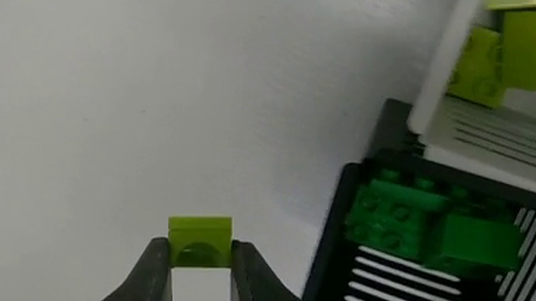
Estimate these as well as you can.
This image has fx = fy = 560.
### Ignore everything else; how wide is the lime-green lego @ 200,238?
1.5 centimetres

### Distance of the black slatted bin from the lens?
25.1 centimetres

